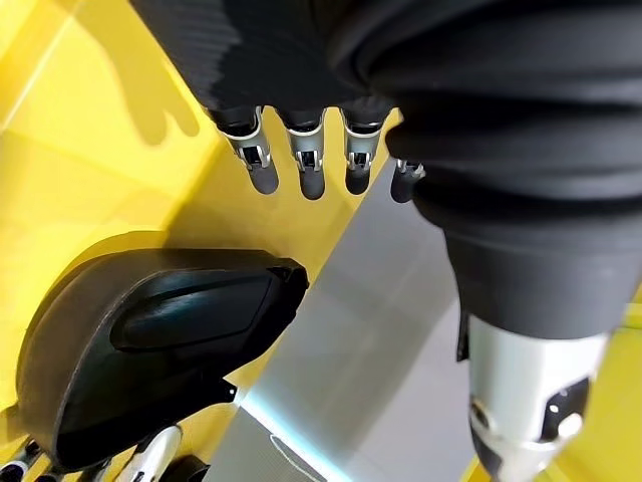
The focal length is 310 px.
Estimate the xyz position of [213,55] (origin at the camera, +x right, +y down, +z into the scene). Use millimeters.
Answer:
(-27, -48, 75)

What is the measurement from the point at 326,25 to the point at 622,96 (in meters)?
0.047

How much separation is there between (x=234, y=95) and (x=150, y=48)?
4.79 inches

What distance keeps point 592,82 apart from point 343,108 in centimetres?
10.0

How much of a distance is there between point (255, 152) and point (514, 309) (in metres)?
0.127

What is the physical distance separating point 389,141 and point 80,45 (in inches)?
6.47

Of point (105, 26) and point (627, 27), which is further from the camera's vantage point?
point (105, 26)

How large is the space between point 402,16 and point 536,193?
0.033 metres

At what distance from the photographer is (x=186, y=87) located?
19.5 cm

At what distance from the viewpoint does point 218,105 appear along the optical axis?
0.096 metres

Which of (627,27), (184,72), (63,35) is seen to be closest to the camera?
(627,27)

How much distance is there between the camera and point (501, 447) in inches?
3.01

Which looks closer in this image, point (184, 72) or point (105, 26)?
point (184, 72)

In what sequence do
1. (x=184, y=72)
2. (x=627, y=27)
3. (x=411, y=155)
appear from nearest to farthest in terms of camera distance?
(x=627, y=27), (x=411, y=155), (x=184, y=72)

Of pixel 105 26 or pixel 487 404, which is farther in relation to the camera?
pixel 105 26

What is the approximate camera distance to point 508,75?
0.043 m

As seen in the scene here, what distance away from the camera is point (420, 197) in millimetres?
66

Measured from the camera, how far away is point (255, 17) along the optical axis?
2.45 inches

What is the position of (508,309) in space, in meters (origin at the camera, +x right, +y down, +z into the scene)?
(0.035, 0.010, 0.061)

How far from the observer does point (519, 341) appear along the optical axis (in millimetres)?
64

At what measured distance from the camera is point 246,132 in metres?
0.130

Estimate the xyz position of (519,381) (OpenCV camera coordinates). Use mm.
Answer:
(41, 26, 68)

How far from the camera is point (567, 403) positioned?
68 millimetres
